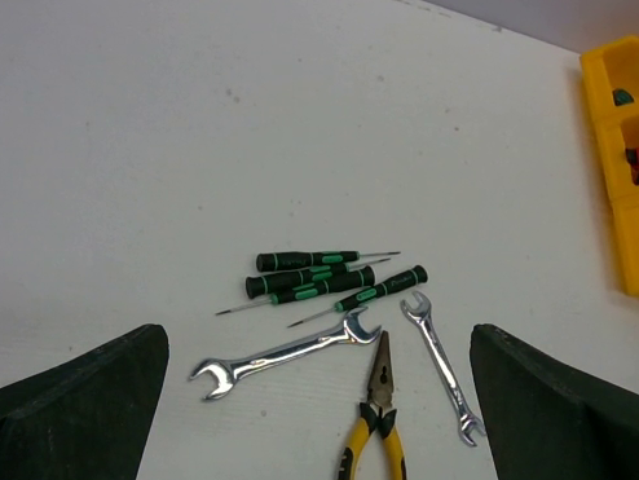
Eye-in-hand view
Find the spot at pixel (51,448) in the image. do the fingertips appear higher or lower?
higher

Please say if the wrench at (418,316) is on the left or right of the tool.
right

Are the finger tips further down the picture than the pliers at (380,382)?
nope

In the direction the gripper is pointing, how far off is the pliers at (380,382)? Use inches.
around 5.0 inches

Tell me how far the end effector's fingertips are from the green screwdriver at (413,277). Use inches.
around 13.4 inches

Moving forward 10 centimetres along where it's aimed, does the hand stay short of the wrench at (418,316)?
yep

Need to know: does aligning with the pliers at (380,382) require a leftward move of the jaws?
nope

